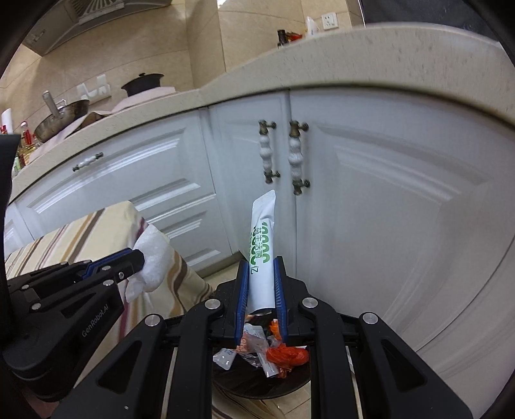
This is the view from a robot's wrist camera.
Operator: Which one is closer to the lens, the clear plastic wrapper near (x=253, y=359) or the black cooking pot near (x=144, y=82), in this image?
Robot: The clear plastic wrapper, by the look of it.
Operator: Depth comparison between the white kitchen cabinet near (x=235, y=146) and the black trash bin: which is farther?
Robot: That's the white kitchen cabinet.
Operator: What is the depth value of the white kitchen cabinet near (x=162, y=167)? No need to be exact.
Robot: The depth is 58 cm.
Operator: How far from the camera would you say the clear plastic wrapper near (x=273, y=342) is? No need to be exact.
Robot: Roughly 37 cm from the viewpoint.
